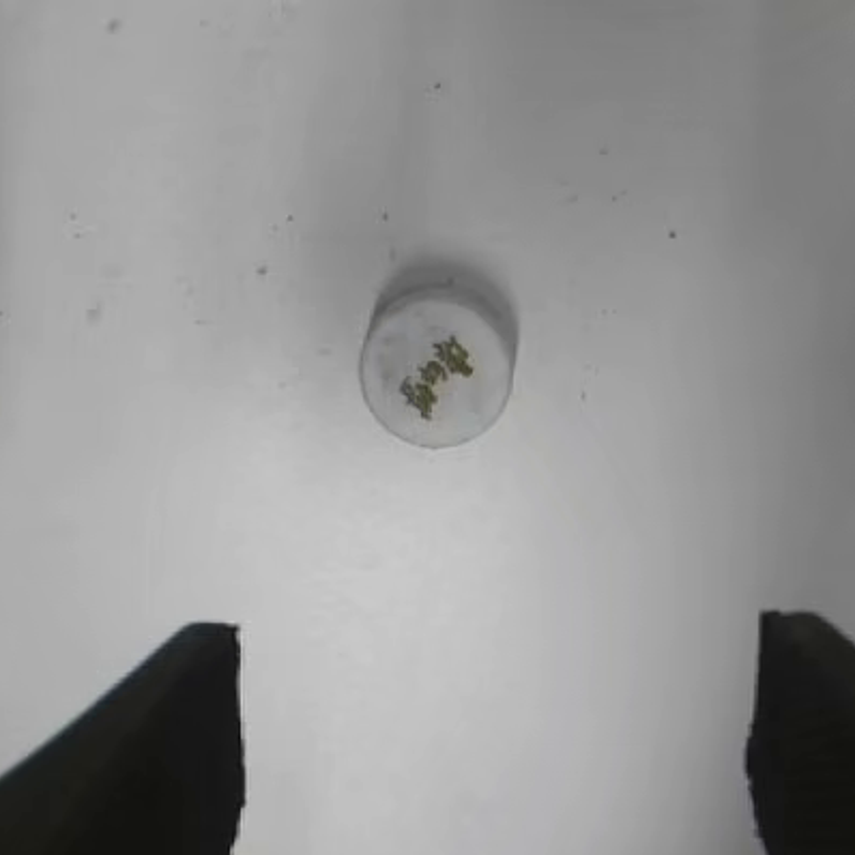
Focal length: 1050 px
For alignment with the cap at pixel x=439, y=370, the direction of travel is left.
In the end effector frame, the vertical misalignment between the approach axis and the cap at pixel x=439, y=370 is 1.1 cm up.
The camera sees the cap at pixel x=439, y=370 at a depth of 19.4 cm.
